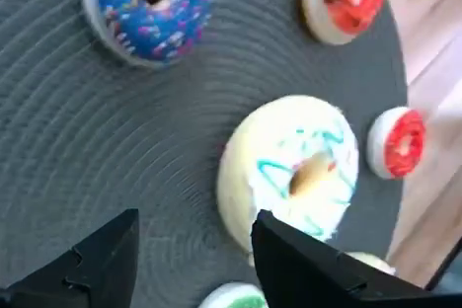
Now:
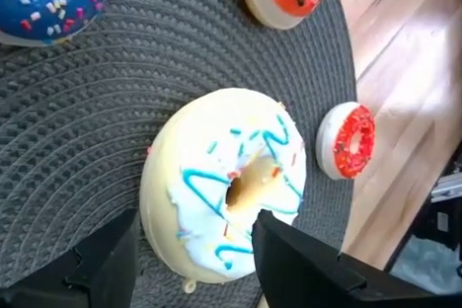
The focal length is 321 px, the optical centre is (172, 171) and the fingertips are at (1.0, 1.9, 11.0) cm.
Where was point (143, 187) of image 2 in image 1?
[221, 174]
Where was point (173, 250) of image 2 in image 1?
[245, 226]
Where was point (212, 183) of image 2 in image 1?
[281, 172]
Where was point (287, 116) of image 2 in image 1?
[343, 119]
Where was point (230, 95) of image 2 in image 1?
[293, 101]
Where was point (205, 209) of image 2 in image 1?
[274, 194]
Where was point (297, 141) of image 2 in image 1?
[351, 141]
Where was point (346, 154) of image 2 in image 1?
[395, 155]
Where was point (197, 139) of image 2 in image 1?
[268, 136]
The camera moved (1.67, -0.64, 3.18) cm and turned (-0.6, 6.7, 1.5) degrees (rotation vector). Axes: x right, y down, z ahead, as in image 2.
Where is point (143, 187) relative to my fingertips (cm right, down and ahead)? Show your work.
In image 1: (221, 174)
Lens distortion: small
Without the rotation = (221, 174) rotated by (0.6, -6.7, -1.5) degrees = (183, 170)
Disparity in x = 183 - 143 = 40 px
Pixels from centre = 183 - 172 = 11 px
Depth = (focal length * move right - pixels from centre * move ahead) / disparity = (321 * 1.67 - 11 * 3.18) / 40 = (536.07 - 34.98) / 40 = 501.09 / 40 = 12.5 cm
Right of the camera = (x - centre x) * depth / focal length = (143 - 172) * 12.5 / 321 = -1.1 cm
Down from the camera = (y - centre y) * depth / focal length = (187 - 171) * 12.5 / 321 = 0.6 cm
From the fingertips = (right, down, depth) - fingertips = (-1.1, 0.6, 12.5) - (1.0, 1.9, 11.0) = (-2.1, -1.3, 1.5) cm
Between the fingers? no
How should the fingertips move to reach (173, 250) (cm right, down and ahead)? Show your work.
In image 1: (245, 226)
Lens distortion: small
Without the rotation = (245, 226) rotated by (0.6, -6.7, -1.5) degrees = (208, 220)
Disparity in x = 208 - 173 = 35 px
Pixels from centre = 208 - 172 = 36 px
Depth = (focal length * move right - pixels from centre * move ahead) / disparity = (321 * 1.67 - 36 * 3.18) / 35 = (536.07 - 114.48) / 35 = 421.59 / 35 = 12.0 cm
Right of the camera = (x - centre x) * depth / focal length = (173 - 172) * 12.0 / 321 = 0.0 cm
Down from the camera = (y - centre y) * depth / focal length = (250 - 171) * 12.0 / 321 = 3.0 cm
From the fingertips = (right, down, depth) - fingertips = (0.0, 3.0, 12.0) - (1.0, 1.9, 11.0) = (-1.0, 1.1, 1.0) cm
Between the fingers? maybe
